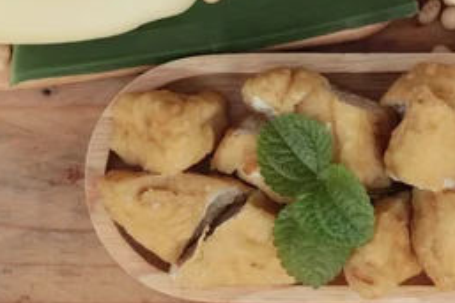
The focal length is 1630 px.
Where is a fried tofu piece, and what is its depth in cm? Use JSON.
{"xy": [167, 206], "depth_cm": 55.5}
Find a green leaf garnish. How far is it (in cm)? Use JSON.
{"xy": [316, 201], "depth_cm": 53.8}
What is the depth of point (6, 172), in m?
0.597
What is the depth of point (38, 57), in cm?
56.9
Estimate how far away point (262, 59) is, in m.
0.576
